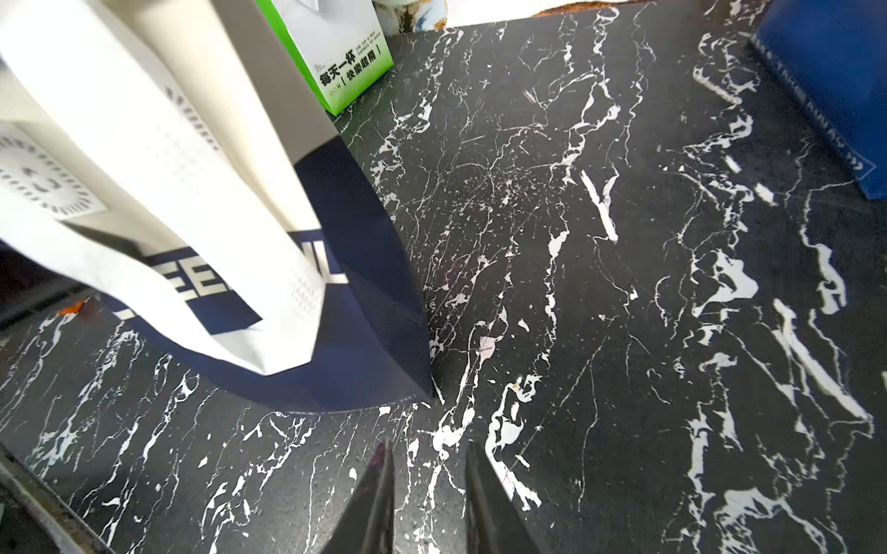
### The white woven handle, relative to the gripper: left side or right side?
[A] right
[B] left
[B] left

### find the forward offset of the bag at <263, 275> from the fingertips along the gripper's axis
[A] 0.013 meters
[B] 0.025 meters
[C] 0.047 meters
[B] 0.025 meters

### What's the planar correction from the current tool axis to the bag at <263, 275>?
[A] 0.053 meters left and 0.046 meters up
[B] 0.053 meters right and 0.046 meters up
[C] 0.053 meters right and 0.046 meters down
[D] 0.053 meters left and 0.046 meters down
[A] 0.053 meters left and 0.046 meters up

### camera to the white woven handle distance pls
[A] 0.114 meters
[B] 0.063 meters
[B] 0.063 meters

